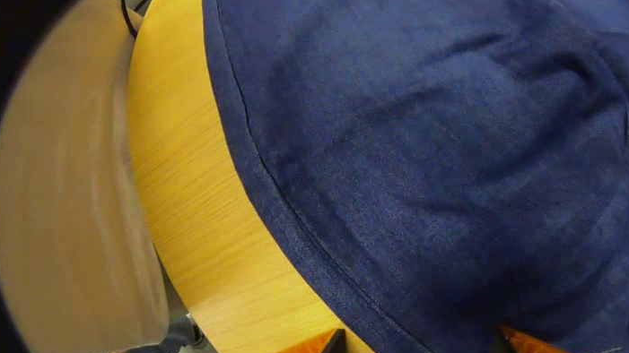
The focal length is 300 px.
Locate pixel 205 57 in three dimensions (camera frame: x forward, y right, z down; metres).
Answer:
(0.162, -0.078, -0.086)

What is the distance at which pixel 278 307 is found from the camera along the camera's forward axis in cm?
12.7

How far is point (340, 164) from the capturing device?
130mm

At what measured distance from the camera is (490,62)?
0.390 feet

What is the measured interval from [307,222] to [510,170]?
0.097 meters

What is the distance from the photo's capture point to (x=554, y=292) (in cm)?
9.4

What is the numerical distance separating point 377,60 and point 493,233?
112 mm

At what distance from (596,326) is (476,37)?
0.206m

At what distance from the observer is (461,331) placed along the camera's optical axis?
105mm

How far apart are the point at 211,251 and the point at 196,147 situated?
6.1cm

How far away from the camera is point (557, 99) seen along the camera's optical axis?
10.4 cm

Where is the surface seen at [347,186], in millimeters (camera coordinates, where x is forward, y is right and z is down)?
(128, 15, 5)

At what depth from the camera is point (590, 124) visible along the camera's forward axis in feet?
0.315

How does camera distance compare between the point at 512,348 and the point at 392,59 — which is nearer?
the point at 512,348

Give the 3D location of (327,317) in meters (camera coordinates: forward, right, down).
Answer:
(0.122, 0.002, 0.075)

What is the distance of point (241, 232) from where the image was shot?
0.448ft

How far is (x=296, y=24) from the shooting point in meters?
0.148

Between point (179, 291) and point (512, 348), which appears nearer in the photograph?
point (512, 348)

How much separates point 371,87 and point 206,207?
10.5 cm

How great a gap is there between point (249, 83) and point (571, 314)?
226 mm

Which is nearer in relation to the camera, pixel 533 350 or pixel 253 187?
pixel 533 350
